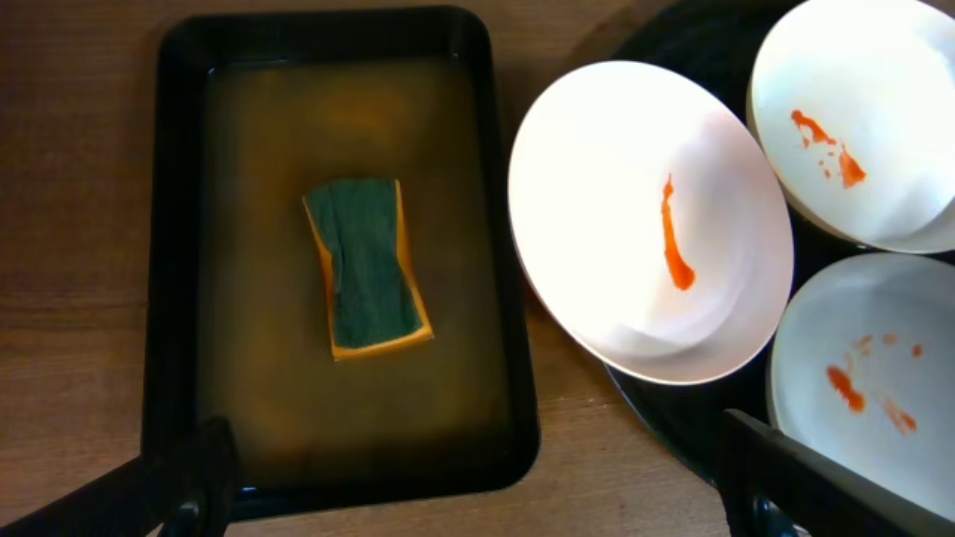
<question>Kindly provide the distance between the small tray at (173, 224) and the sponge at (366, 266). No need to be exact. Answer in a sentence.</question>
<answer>The real-world distance between the small tray at (173, 224) and the sponge at (366, 266) is approximately 0.11 meters.</answer>
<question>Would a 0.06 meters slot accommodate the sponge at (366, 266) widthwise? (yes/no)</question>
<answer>yes</answer>
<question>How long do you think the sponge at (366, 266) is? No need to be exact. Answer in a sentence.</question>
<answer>In the real world, the longest dimension of the sponge at (366, 266) is about 0.10 meters.</answer>
